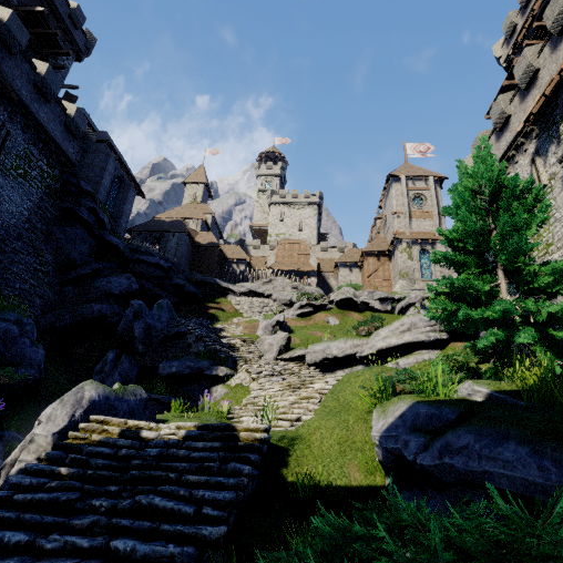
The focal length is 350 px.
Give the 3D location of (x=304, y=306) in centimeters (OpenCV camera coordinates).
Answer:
(185, 195, 2722)

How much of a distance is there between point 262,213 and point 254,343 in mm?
57621

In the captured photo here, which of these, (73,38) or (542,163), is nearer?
(542,163)

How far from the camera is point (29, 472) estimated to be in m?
6.29

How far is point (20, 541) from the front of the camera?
4879 millimetres

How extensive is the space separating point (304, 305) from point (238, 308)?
8.97 metres

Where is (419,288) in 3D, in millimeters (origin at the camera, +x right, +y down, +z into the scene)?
(13928, 756, 34568)

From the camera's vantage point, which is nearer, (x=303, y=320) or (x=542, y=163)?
(x=542, y=163)

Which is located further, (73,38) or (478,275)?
(73,38)

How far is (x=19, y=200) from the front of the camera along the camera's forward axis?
74.3 ft

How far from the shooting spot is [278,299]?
1355 inches

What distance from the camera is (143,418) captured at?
10112mm

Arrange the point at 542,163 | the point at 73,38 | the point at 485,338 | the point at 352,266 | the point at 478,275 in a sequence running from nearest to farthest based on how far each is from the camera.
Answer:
the point at 485,338 < the point at 478,275 < the point at 542,163 < the point at 73,38 < the point at 352,266

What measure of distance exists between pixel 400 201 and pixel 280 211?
115 ft

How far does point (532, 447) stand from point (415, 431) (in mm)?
2118

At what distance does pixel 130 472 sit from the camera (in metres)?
6.16

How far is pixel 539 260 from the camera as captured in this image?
1890 cm

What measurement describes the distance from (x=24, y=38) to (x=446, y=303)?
26.9 m

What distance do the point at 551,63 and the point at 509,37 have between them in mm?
18540

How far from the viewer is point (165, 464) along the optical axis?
248 inches

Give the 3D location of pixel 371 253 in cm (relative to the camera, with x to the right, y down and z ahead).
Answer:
(1103, -336, 4210)

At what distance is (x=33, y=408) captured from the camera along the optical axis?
49.8ft

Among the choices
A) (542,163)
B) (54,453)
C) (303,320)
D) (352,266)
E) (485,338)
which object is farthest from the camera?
(352,266)
